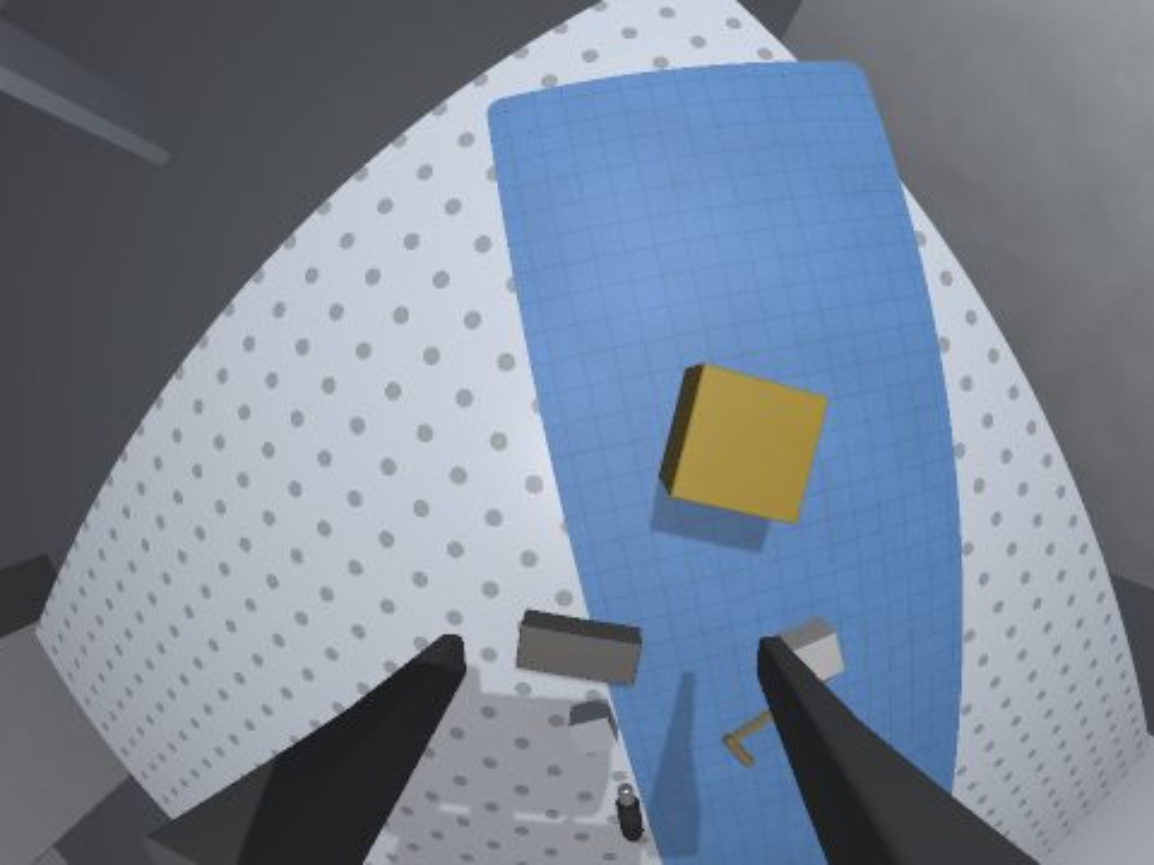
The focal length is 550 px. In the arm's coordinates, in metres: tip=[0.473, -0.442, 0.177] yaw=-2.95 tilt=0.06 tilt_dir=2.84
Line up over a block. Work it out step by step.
Block: at (578, 647)
Going straight down, the gripper lands at: (608, 549)
Error right in the picture ≈ -0.017 m
Error up in the picture ≈ -0.046 m
Picture right, in the arm's axes = (cos(yaw), sin(yaw)) = (cos(-2.95), sin(-2.95)) = (-0.982, -0.190)
Picture up, in the arm's axes = (-sin(yaw), cos(yaw)) = (0.190, -0.982)
Move = error right * picture right + error up * picture up = -0.017 * (-0.982, -0.190) + (-0.046) * (0.190, -0.982) = (0.008, 0.048) m
Target = tip + move = (0.473, -0.442) + (0.008, 0.048) = (0.481, -0.394) m
Length of the move = sqrt(0.008^2 + 0.048^2) = 0.049 m
Already lined up (within 0.02 m)? 0.049 >= 0.02, so no
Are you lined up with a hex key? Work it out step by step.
Hex key: at (744, 734)
Going straight down, the gripper lands at: (608, 549)
Error right in the picture ≈ 0.077 m
Error up in the picture ≈ -0.120 m
Picture right, in the arm's axes = (cos(yaw), sin(yaw)) = (cos(-2.95), sin(-2.95)) = (-0.982, -0.190)
Picture up, in the arm's axes = (-sin(yaw), cos(yaw)) = (0.190, -0.982)
Move = error right * picture right + error up * picture up = 0.077 * (-0.982, -0.190) + (-0.120) * (0.190, -0.982) = (-0.098, 0.103) m
Target = tip + move = (0.473, -0.442) + (-0.098, 0.103) = (0.375, -0.339) m
Length of the move = sqrt((-0.098)^2 + 0.103^2) = 0.142 m
Lined up (within 0.02 m)? 0.142 >= 0.02, so no
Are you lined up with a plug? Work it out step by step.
Plug: at (628, 813)
Going straight down, the gripper lands at: (608, 549)
Error right in the picture ≈ 0.006 m
Error up in the picture ≈ -0.173 m
Picture right, in the arm's axes = (cos(yaw), sin(yaw)) = (cos(-2.95), sin(-2.95)) = (-0.982, -0.190)
Picture up, in the arm's axes = (-sin(yaw), cos(yaw)) = (0.190, -0.982)
Move = error right * picture right + error up * picture up = 0.006 * (-0.982, -0.190) + (-0.173) * (0.190, -0.982) = (-0.039, 0.169) m
Target = tip + move = (0.473, -0.442) + (-0.039, 0.169) = (0.434, -0.273) m
Length of the move = sqrt((-0.039)^2 + 0.169^2) = 0.173 m
Lined up (within 0.02 m)? 0.173 >= 0.02, so no
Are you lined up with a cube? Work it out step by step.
Cube: at (741, 443)
Going straight down, the gripper lands at: (608, 549)
Error right in the picture ≈ 0.055 m
Error up in the picture ≈ 0.060 m
Picture right, in the arm's axes = (cos(yaw), sin(yaw)) = (cos(-2.95), sin(-2.95)) = (-0.982, -0.190)
Picture up, in the arm's axes = (-sin(yaw), cos(yaw)) = (0.190, -0.982)
Move = error right * picture right + error up * picture up = 0.055 * (-0.982, -0.190) + 0.060 * (0.190, -0.982) = (-0.043, -0.069) m
Target = tip + move = (0.473, -0.442) + (-0.043, -0.069) = (0.430, -0.511) m
Length of the move = sqrt((-0.043)^2 + (-0.069)^2) = 0.081 m
Lined up (within 0.02 m)? 0.081 >= 0.02, so no
